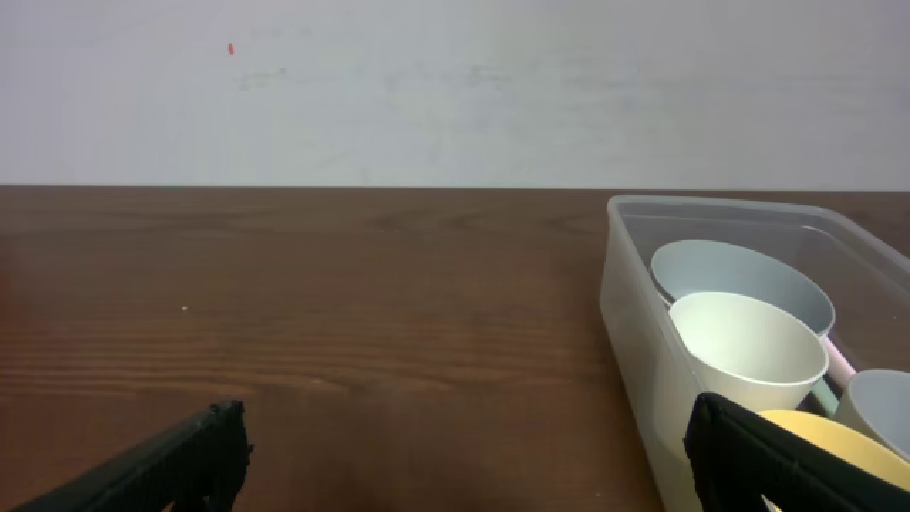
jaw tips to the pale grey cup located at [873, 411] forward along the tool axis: 8.8 centimeters
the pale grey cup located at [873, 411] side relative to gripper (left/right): Right
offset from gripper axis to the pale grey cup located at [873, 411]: 19.2 centimeters to the right, 8.5 centimeters down
